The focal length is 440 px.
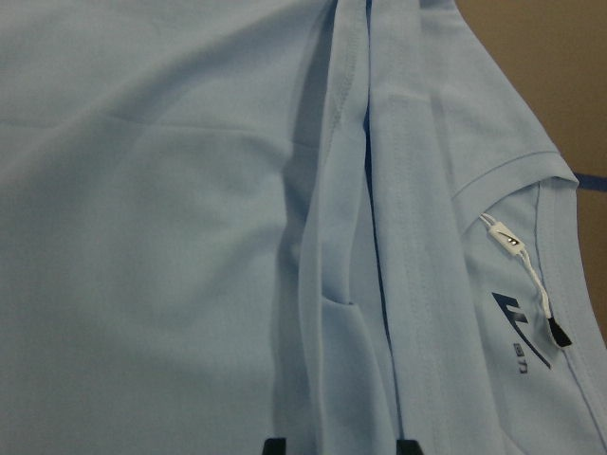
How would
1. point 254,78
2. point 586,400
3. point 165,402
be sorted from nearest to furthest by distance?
point 165,402 → point 586,400 → point 254,78

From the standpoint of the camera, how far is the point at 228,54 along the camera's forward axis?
24.6 cm

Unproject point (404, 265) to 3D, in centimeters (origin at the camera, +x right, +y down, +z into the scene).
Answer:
(4.9, 1.9, 21.4)

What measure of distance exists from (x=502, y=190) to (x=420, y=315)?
0.087 meters

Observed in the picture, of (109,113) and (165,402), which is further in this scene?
(109,113)

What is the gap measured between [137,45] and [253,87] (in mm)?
67

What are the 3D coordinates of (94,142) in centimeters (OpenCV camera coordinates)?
(-10.0, -4.0, 20.9)

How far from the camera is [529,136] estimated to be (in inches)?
9.90

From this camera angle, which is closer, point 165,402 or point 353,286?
point 165,402

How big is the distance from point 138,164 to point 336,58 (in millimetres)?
119

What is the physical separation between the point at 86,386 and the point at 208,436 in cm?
5.1

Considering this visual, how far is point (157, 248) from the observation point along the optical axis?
7.76 inches

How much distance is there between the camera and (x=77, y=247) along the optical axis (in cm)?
19.0

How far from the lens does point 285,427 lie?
177 millimetres

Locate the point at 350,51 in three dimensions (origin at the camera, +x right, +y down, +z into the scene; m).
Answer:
(0.025, -0.097, 0.244)

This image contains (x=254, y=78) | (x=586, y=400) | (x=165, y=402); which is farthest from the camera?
(x=254, y=78)

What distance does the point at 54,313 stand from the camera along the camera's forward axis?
0.588 feet

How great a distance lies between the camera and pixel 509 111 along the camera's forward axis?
0.261 meters

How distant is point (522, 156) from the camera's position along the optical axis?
24.6 centimetres

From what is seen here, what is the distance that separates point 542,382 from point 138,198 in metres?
0.205

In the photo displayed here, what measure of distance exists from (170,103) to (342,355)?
15.2cm

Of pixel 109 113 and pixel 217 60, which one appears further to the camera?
pixel 217 60

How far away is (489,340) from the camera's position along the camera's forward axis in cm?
20.5
